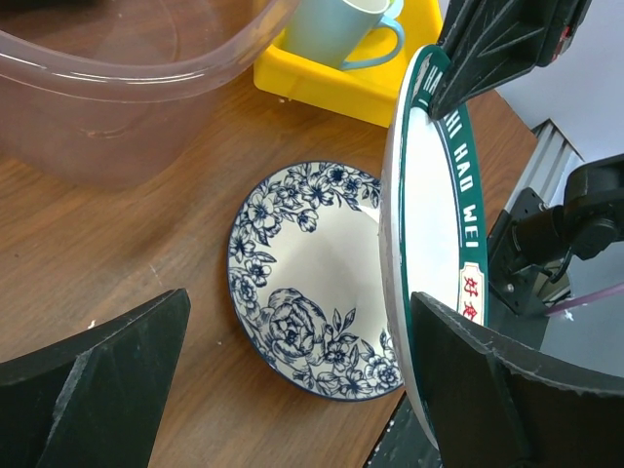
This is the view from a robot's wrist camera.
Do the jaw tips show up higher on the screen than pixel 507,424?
yes
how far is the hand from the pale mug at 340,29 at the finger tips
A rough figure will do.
12 inches
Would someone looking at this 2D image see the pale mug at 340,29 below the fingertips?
no
